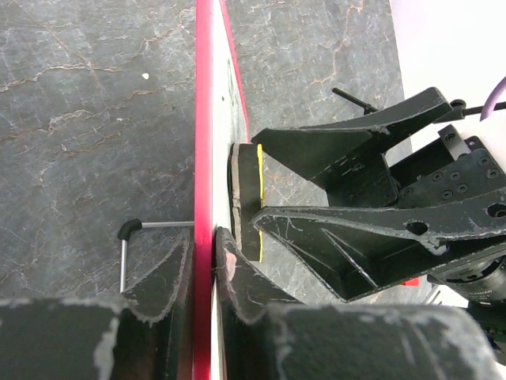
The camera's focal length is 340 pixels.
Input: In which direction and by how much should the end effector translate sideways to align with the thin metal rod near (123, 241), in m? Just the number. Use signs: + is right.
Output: -0.077
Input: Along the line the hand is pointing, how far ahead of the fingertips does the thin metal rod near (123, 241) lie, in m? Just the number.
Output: 0.085
